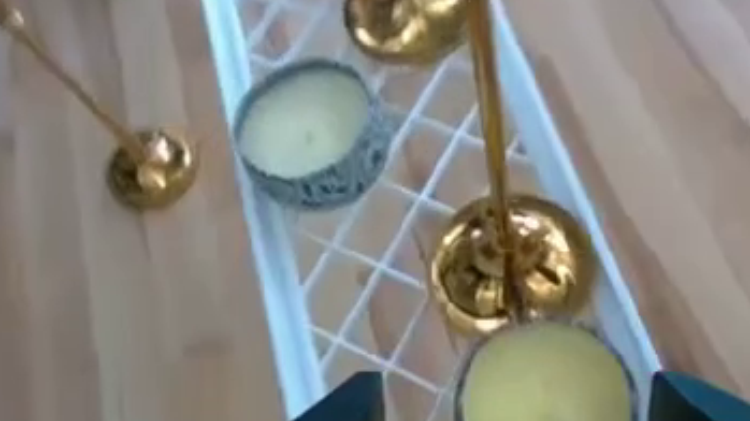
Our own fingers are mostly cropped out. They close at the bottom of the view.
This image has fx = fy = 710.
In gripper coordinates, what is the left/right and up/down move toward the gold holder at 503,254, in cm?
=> It's 0.2 cm to the right and 2.2 cm down.
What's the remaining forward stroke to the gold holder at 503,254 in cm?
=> That'd be 15.1 cm.
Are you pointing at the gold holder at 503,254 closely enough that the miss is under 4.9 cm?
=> Yes
